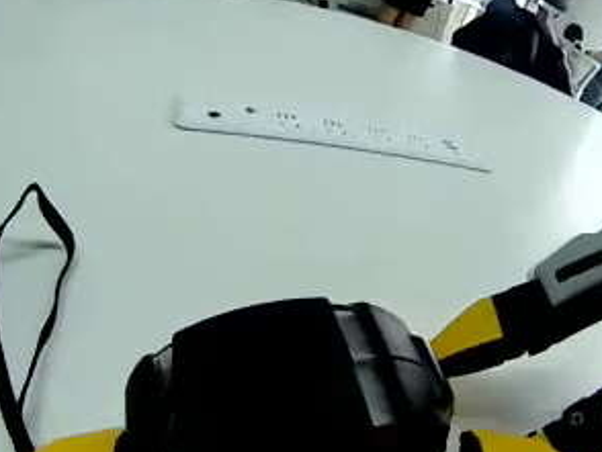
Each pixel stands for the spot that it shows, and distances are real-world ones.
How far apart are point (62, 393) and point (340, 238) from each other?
0.17 metres

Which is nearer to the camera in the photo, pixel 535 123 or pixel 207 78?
pixel 207 78

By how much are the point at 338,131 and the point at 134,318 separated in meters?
0.24

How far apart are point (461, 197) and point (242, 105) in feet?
0.65

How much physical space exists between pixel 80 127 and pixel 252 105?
147 millimetres

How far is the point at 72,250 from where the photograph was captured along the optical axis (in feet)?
0.61

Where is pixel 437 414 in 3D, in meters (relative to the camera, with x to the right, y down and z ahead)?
(0.030, 0.042, 0.086)

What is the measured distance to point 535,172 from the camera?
43.8 centimetres

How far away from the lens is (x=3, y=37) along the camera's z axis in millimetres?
373

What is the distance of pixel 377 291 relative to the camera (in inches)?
8.82

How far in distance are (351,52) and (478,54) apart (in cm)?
86.4

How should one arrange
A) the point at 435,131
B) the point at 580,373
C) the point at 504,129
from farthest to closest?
the point at 504,129
the point at 435,131
the point at 580,373

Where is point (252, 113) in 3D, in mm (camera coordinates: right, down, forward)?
(-40, -92, 344)

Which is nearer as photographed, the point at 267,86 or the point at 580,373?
the point at 580,373

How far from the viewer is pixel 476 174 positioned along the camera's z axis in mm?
378

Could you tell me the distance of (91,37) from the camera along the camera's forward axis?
1.340ft

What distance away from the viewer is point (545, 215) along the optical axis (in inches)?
14.14

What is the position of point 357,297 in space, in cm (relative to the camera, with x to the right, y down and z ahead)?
(2.9, 3.7, 21.7)

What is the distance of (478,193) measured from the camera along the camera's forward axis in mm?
348

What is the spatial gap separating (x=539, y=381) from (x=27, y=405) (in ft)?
0.81

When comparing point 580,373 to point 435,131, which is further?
point 435,131

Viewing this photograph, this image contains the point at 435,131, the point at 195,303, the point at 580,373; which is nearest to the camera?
the point at 195,303

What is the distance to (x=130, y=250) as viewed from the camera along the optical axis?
0.657ft
